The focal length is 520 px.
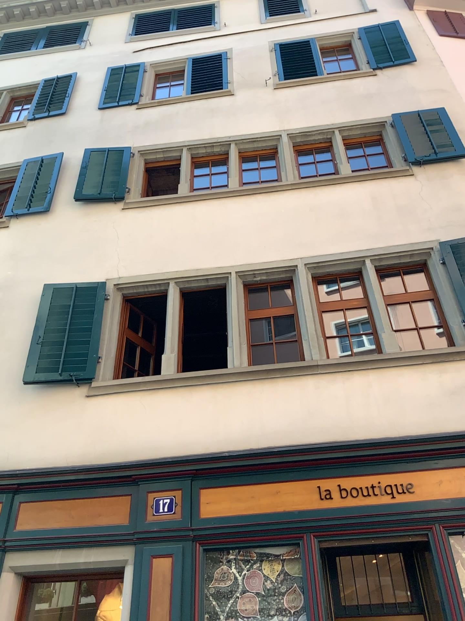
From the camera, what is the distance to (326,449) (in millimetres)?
4648

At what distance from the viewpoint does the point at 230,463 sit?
471 cm

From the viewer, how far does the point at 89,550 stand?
14.8 ft

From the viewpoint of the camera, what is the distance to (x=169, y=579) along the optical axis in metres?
4.28

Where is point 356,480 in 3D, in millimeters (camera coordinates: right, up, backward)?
(1062, -1483, -4492)

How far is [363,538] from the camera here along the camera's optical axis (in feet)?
14.0

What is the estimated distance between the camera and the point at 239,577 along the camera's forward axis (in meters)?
4.39

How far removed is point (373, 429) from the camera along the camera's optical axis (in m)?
4.72

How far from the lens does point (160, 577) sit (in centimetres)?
429

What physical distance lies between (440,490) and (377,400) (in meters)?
0.94

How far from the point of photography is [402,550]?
4203 millimetres

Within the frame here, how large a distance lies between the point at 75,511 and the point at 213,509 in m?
1.29

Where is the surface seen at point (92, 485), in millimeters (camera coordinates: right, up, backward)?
(-1307, -1625, -4789)

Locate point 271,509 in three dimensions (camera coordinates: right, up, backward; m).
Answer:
(0.33, -1.72, -4.46)
